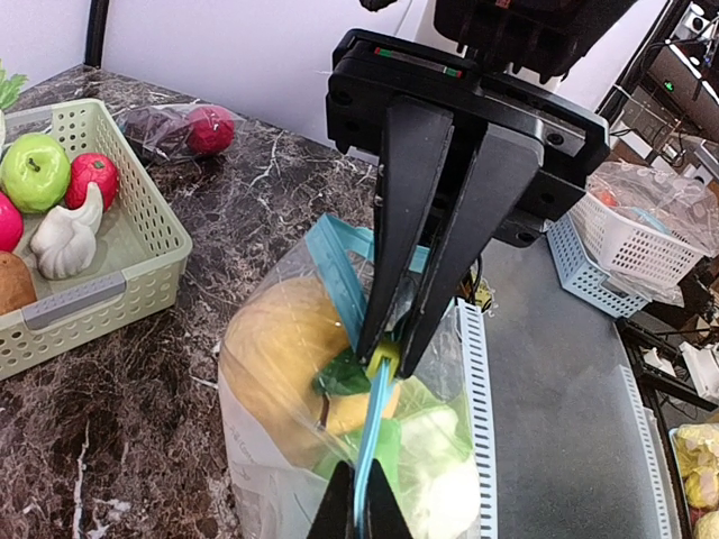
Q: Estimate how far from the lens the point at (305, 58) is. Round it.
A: roughly 25 inches
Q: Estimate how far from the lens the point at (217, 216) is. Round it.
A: roughly 17 inches
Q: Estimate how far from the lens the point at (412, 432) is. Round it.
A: roughly 5 inches
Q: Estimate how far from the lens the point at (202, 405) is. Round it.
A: roughly 11 inches
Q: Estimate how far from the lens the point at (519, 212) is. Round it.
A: roughly 6 inches
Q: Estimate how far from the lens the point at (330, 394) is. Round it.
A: roughly 4 inches
